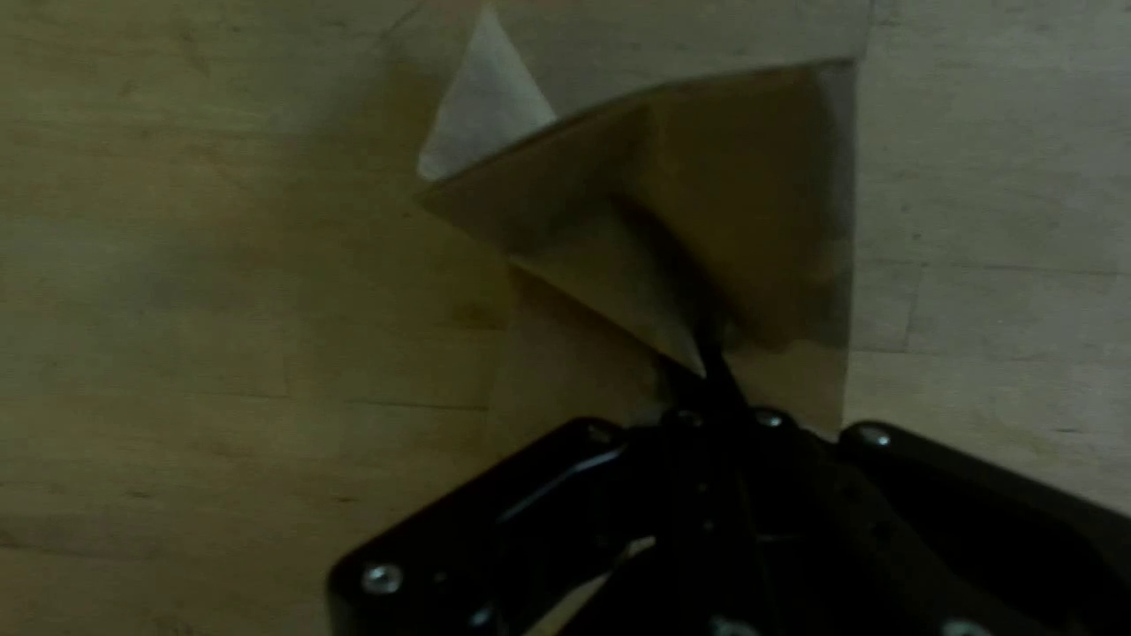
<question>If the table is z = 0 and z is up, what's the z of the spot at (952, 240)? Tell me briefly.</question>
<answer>The spot at (952, 240) is 0.0 inches above the table.</answer>
